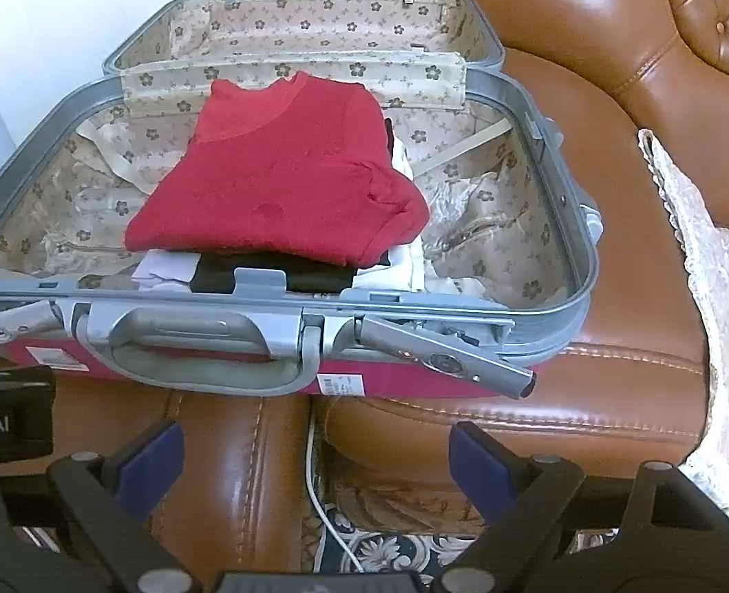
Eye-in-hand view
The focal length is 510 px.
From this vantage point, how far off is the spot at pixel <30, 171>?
Estimated at 444 millimeters.
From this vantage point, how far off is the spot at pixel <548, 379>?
Estimated at 420 millimeters.
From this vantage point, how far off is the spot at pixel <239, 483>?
Estimated at 429 millimeters.
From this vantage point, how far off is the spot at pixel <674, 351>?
Estimated at 450 millimeters.
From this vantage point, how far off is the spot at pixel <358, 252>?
Estimated at 324 millimeters.
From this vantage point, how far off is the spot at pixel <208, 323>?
Estimated at 275 millimeters.
